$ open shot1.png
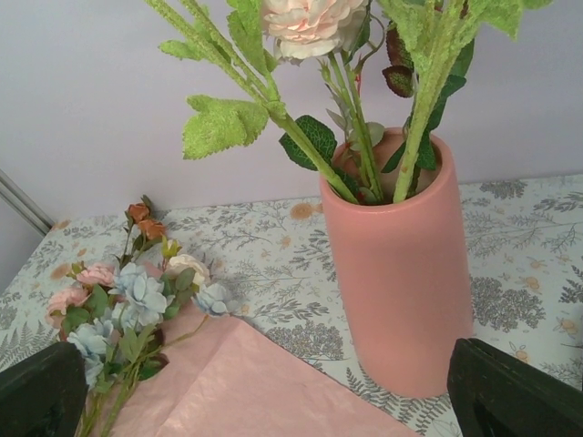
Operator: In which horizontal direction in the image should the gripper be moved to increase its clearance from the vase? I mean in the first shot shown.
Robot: Left
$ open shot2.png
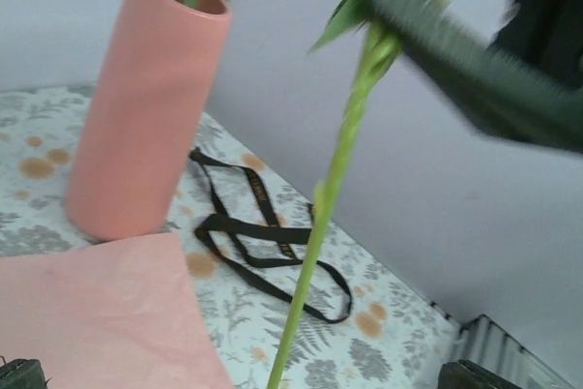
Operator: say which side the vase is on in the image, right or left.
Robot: Left
